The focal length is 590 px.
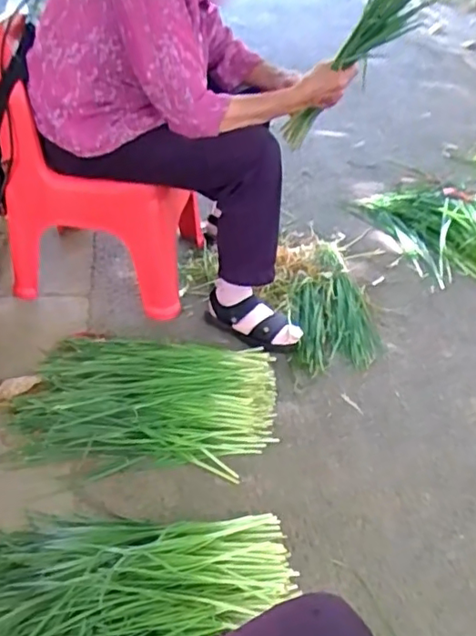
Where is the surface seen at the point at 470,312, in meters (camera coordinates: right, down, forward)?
(0.584, -0.013, 1.503)

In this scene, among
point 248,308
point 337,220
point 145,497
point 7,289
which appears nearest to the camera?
point 145,497

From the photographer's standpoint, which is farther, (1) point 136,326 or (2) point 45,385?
(1) point 136,326

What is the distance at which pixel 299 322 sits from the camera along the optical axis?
1.37 meters

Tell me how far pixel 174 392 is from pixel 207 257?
0.59 m

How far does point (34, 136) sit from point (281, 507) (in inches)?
34.88

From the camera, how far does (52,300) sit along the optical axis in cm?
142.6

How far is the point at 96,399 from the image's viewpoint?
1.05 meters

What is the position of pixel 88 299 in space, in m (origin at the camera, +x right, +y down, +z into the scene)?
(-0.371, -0.046, 1.451)

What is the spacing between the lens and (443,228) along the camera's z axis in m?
1.71

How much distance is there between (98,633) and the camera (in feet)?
2.37

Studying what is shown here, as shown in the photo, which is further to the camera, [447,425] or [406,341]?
[406,341]

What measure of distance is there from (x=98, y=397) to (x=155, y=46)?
63.5 cm

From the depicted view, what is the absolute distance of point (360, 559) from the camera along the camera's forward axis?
913 mm

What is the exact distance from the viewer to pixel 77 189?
4.201 ft

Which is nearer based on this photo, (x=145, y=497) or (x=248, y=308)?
(x=145, y=497)

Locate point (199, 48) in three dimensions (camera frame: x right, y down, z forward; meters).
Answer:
(-0.079, -0.547, 1.238)

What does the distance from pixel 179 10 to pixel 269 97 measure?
0.745ft

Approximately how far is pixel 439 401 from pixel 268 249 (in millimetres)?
471

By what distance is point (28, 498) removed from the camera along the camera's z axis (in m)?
0.95

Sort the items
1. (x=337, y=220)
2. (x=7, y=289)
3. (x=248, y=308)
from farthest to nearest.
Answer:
(x=337, y=220), (x=7, y=289), (x=248, y=308)

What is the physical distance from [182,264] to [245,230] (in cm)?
38.7

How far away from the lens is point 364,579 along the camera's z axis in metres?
0.88
